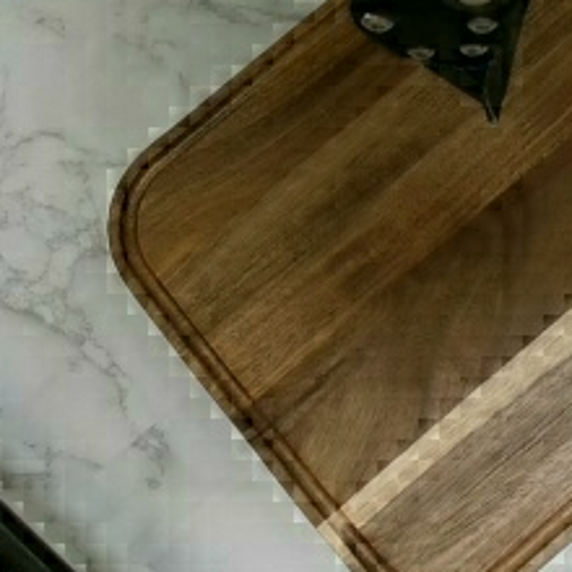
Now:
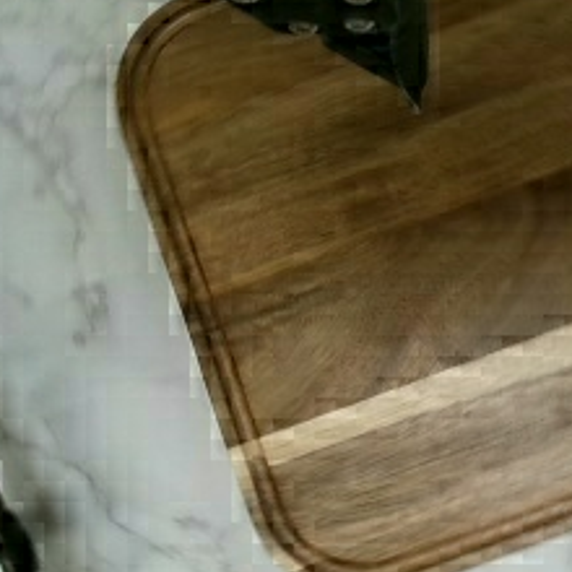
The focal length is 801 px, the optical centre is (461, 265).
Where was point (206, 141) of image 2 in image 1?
[203, 270]
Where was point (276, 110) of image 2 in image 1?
[253, 222]
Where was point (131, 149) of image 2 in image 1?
[141, 300]
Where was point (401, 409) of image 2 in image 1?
[451, 436]
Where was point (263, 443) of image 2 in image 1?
[345, 511]
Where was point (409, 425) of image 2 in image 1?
[463, 447]
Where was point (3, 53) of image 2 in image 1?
[3, 260]
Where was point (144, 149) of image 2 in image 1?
[151, 294]
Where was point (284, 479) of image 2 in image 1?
[374, 535]
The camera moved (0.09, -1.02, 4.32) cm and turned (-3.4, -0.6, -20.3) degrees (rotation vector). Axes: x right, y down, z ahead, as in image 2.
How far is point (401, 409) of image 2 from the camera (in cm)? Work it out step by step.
Same point in image 1: (451, 436)
Lens distortion: small
With the camera's turn undone = (451, 436) rotated by (3.4, 0.6, 20.3) degrees = (409, 375)
Shift in y = 375 - 409 = -34 px
Pixels from centre = 375 - 265 = 110 px
Depth = (focal length * move down - pixels from centre * move ahead) / shift = (801 * (-1.02) - 110 * 4.32) / (-34) = (-817.02 - 475.2) / (-34) = -1292.22 / (-34) = 38.0 cm
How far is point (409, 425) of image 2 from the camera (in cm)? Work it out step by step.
Same point in image 1: (463, 447)
Lens distortion: small
With the camera's turn undone = (463, 447) rotated by (3.4, 0.6, 20.3) degrees = (417, 390)
Shift in y = 390 - 425 = -35 px
Pixels from centre = 390 - 265 = 125 px
Depth = (focal length * move down - pixels from centre * move ahead) / shift = (801 * (-1.02) - 125 * 4.32) / (-35) = (-817.02 - 540) / (-35) = -1357.02 / (-35) = 38.8 cm
